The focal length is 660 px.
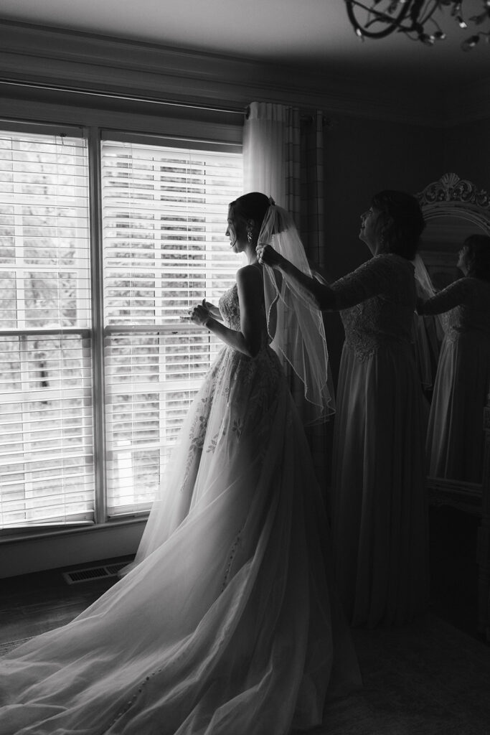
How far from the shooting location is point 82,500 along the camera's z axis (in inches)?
137

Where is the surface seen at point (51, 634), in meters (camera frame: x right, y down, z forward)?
(-0.73, 1.01, 2.50)

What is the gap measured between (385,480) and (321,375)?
1.72 ft

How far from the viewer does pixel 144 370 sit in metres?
3.61

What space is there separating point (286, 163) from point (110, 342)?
4.62 feet

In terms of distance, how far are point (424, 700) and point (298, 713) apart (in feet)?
1.61

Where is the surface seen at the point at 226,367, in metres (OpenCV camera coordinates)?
(-0.08, 0.00, 2.87)

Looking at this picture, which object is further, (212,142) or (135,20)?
(212,142)

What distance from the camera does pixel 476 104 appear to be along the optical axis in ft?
13.7

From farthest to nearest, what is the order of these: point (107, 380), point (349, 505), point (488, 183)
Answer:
point (488, 183) → point (107, 380) → point (349, 505)

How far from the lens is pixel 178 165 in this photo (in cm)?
362

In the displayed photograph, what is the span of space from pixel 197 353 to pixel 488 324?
1558 millimetres

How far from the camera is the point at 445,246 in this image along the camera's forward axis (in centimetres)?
370

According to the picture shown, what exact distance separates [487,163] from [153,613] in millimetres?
3314

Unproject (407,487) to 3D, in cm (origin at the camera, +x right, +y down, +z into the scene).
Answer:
(71, 52, 289)

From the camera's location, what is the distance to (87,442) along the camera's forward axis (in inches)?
137

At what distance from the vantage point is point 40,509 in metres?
3.38

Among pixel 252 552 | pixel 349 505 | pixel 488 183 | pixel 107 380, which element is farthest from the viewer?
pixel 488 183

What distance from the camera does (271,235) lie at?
280 centimetres

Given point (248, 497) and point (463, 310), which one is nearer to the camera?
point (248, 497)

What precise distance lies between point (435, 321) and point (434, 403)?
438mm

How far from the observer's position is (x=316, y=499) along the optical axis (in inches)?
107

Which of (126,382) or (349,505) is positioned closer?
(349,505)
